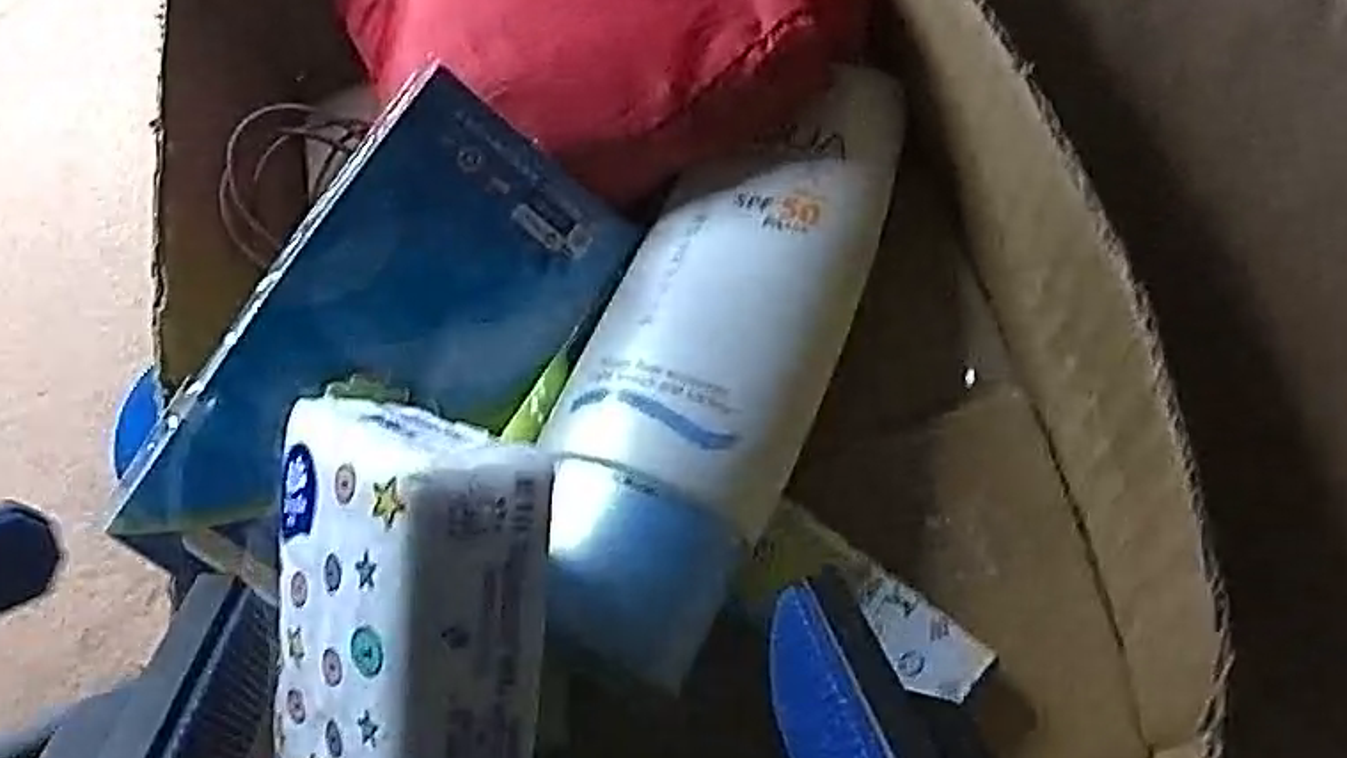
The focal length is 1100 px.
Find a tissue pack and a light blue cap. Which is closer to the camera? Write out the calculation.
Tissue pack: at (416, 529), depth ≈ 15.0 cm
Light blue cap: at (643, 561), depth ≈ 17.6 cm
Depths: 15.0 < 17.6
Answer: tissue pack
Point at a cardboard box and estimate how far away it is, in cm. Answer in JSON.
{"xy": [998, 442], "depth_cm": 20.2}
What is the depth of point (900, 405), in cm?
21.4
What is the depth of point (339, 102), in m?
0.311
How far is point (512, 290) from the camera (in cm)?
21.6
